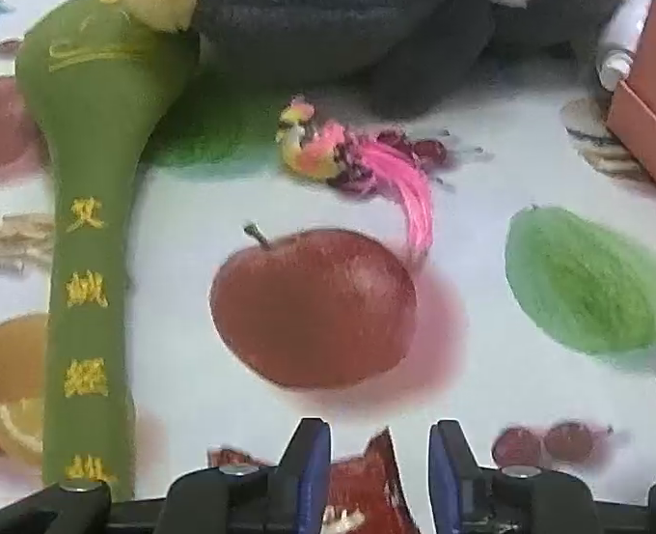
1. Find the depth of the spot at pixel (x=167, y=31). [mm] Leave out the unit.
349
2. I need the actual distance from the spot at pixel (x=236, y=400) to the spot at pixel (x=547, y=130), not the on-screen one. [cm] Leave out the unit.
24.5
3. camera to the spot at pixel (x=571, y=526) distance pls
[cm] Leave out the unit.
8.7
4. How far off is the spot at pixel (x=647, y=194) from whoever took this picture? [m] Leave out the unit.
0.366
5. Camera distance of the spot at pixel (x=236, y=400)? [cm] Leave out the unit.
26.8
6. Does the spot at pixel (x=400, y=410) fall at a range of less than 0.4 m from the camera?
Yes.
